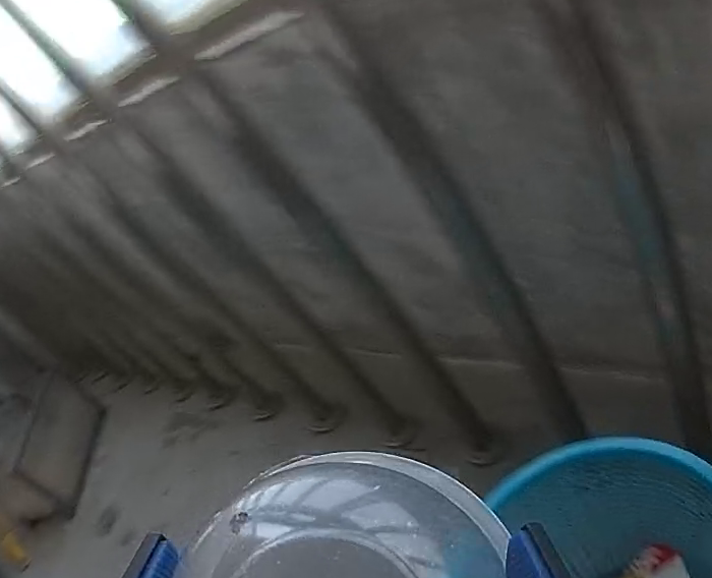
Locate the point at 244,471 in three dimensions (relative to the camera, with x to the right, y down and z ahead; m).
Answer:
(-0.189, 0.307, 1.019)

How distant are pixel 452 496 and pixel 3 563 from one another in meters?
1.556

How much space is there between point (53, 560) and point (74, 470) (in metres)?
0.214

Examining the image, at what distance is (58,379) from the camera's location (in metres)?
1.373

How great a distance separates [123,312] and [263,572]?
114.2 centimetres

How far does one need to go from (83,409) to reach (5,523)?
14.15 inches

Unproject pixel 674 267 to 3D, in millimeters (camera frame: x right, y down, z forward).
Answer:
(224, -22, 403)

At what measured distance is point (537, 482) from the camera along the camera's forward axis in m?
0.486

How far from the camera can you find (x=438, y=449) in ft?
2.734

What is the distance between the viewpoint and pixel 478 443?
2.548ft

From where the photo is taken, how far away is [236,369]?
3.546 feet

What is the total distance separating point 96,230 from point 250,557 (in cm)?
94.7

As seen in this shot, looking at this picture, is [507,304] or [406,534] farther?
[507,304]

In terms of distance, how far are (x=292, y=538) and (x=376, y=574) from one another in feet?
0.055

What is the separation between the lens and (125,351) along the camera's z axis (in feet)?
4.396

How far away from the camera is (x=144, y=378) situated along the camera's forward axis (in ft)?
4.656

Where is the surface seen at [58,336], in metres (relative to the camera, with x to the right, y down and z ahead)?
(-0.782, 0.105, 1.521)

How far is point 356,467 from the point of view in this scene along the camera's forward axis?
11.5 cm

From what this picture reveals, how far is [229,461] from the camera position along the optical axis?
106.2cm
